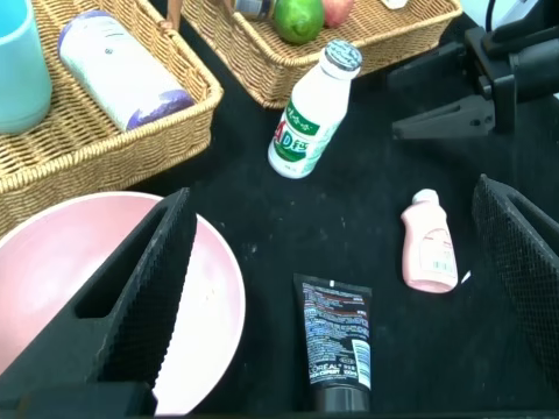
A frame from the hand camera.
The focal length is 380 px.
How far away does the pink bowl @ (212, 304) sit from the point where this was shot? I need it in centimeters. 27.2
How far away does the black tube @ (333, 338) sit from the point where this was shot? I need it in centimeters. 29.1
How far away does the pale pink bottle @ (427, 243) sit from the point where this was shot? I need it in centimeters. 37.1
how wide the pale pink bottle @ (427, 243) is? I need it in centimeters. 4.9
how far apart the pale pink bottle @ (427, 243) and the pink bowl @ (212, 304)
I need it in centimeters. 21.6
